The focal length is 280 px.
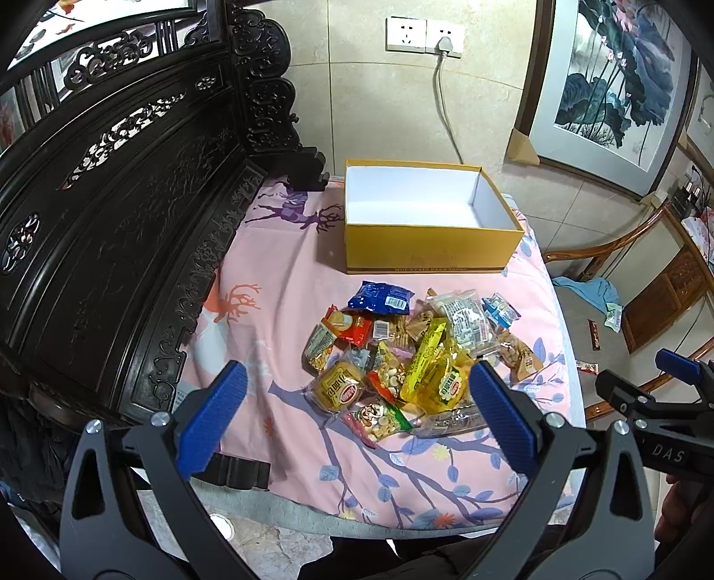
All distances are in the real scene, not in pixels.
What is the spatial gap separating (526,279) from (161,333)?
0.686 meters

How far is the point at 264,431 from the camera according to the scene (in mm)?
338

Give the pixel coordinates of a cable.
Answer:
(446,116)

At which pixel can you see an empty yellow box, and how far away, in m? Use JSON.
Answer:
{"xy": [429, 252], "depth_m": 0.470}

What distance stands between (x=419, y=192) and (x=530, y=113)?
1.218 ft

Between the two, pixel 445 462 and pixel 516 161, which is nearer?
pixel 445 462

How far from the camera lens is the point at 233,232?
19.94 inches

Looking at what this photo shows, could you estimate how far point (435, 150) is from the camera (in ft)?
2.117

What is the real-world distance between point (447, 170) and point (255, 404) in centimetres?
60.5

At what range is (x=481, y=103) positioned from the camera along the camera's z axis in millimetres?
515

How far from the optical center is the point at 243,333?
16.64 inches

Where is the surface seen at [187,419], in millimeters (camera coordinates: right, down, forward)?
(-53, 43, 67)

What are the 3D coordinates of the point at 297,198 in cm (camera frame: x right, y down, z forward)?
(-14.8, -21.8, 66.5)

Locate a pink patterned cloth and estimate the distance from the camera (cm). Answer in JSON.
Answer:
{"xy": [277, 321], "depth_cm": 45.1}

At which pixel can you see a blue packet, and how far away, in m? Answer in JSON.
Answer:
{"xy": [379, 297], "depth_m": 0.408}

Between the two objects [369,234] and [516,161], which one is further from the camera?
[516,161]

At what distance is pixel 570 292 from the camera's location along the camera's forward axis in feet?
2.582

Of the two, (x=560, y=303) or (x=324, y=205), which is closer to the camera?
(x=324, y=205)

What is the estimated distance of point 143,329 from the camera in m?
0.305

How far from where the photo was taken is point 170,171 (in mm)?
343

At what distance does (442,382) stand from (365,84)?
63.3cm
